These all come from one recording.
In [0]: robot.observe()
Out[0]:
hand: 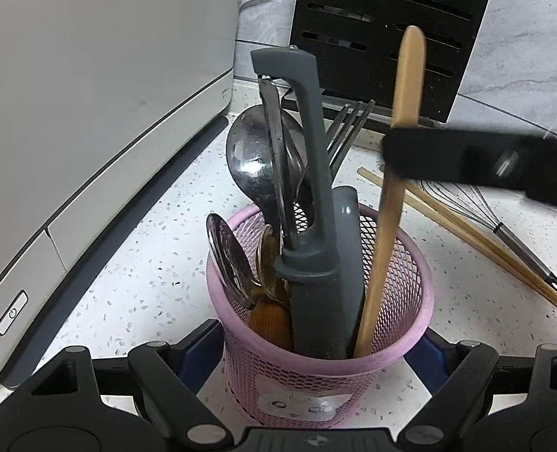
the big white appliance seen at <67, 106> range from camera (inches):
6.9
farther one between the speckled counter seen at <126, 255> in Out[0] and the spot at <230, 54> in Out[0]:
spot at <230, 54> in Out[0]
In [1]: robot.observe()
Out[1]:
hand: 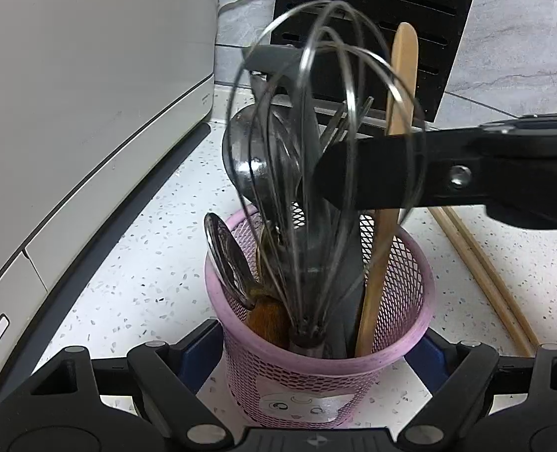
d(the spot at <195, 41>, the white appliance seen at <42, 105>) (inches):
7.5
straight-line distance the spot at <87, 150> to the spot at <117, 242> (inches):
3.2
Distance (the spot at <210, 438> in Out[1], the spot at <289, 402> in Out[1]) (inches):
3.1
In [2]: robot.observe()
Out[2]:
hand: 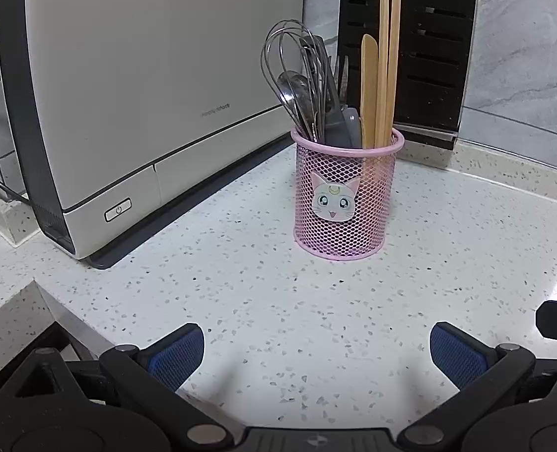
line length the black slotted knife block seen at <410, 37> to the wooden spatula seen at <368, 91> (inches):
6.1
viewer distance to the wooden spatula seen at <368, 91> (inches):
11.5
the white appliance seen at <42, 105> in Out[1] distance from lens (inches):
6.3
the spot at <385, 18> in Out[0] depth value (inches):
10.9
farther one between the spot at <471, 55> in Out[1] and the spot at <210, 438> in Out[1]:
spot at <471, 55> in Out[1]
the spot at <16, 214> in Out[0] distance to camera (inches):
6.3
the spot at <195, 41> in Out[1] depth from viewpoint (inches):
12.3
